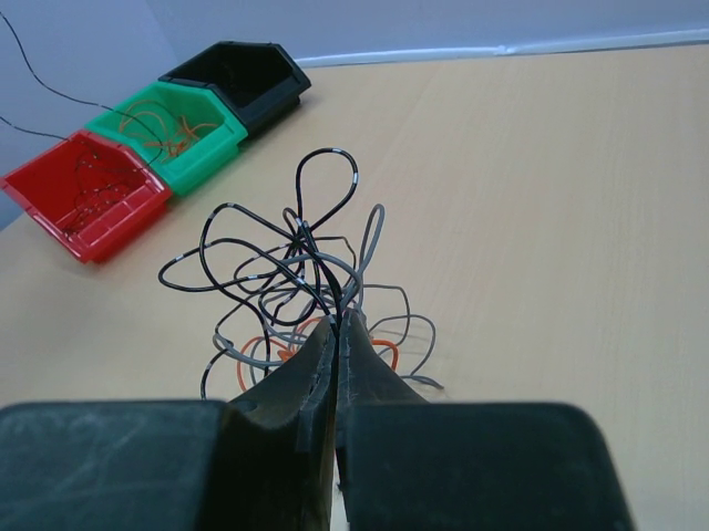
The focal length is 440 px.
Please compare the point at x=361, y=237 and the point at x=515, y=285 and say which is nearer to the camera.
It's the point at x=515, y=285.
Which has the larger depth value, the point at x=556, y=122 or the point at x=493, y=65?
The point at x=493, y=65 sits farther back.
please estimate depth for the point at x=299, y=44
Approximately 28.6 inches.
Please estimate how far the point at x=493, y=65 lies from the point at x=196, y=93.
Around 14.7 inches, point to point.
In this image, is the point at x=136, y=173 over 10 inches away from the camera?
yes
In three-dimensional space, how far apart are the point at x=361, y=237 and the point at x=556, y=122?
approx 9.2 inches
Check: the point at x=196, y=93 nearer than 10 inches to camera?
no
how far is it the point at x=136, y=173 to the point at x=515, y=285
approx 16.8 inches
